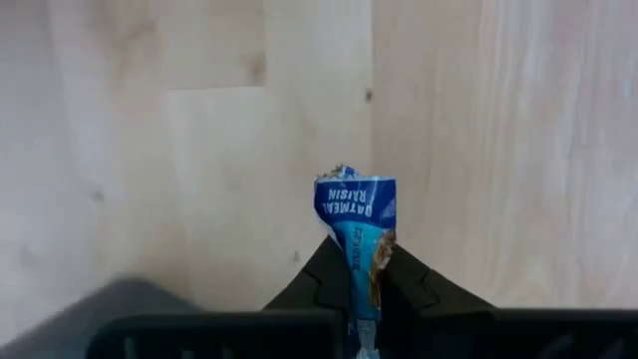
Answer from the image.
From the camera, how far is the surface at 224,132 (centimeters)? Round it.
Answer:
15
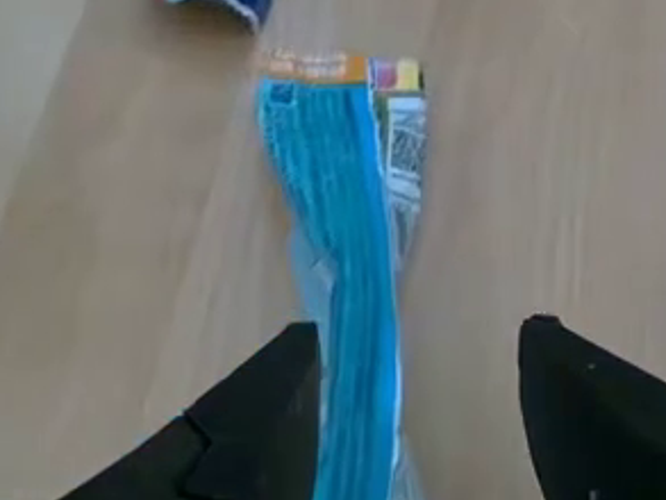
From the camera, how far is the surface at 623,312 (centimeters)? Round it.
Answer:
17
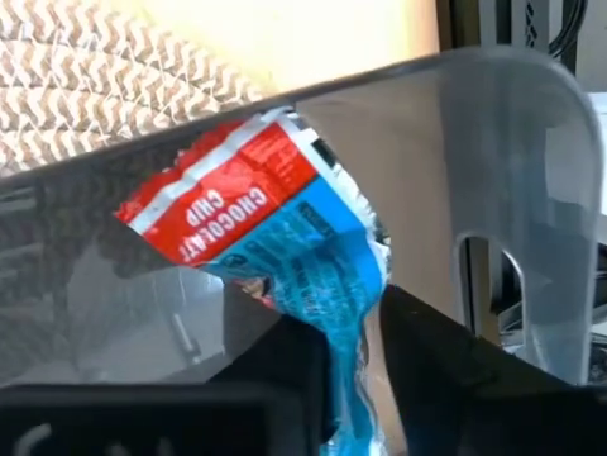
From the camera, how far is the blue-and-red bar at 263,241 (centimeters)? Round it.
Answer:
8
